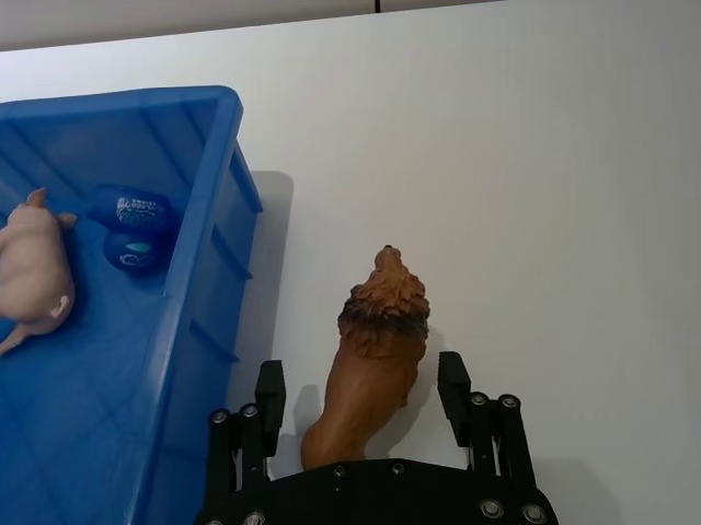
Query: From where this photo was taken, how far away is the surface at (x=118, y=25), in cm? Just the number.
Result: 38.6
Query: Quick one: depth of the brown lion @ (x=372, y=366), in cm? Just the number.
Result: 15.0
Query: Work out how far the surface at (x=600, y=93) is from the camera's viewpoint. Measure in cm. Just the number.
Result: 28.6
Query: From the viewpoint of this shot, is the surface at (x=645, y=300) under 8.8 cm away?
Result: No
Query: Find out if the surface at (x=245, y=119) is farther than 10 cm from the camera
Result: Yes
